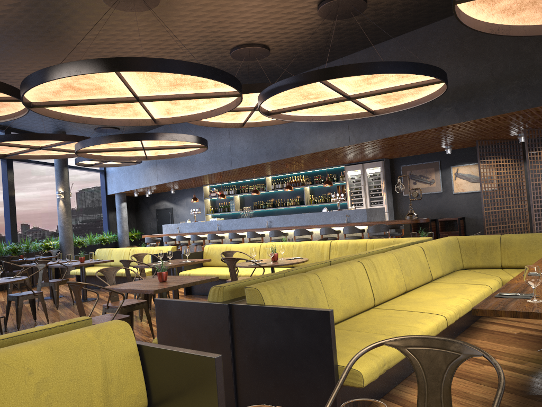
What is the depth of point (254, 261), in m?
6.715
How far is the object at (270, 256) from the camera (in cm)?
625.6
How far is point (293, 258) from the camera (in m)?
6.604
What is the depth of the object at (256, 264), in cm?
625.2
